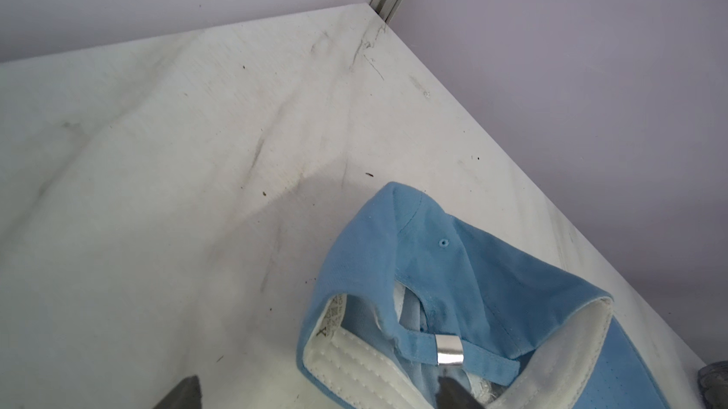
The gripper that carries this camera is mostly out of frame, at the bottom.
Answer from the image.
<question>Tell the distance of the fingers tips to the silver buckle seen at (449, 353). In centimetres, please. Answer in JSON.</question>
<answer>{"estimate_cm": 13.4}</answer>
